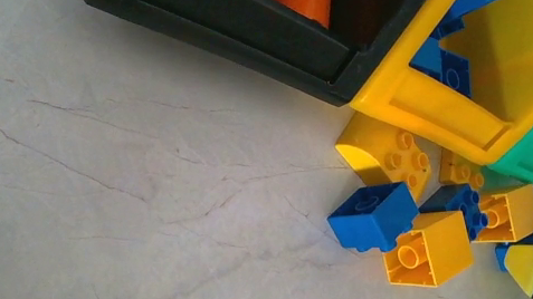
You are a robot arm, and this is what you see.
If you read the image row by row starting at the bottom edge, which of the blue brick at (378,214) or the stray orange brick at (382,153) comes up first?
The blue brick

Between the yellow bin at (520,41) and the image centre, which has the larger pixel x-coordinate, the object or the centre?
The object

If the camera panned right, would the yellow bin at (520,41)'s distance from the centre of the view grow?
No

